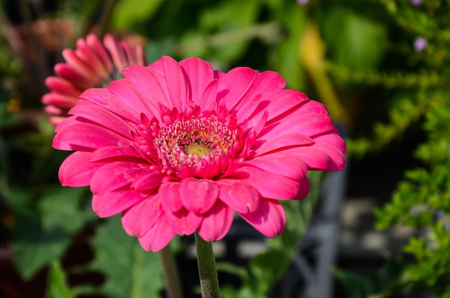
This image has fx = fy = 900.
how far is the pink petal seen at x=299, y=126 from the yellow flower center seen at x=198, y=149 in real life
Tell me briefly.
About 0.051 m apart.
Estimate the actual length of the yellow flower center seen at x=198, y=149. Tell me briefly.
Maybe 0.011 m.
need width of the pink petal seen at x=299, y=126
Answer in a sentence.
I'd estimate 0.009 m.
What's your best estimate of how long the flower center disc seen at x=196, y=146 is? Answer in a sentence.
I make the flower center disc seen at x=196, y=146 about 0.031 m.
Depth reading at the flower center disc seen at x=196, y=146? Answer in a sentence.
The flower center disc seen at x=196, y=146 sits about 0.343 m away.
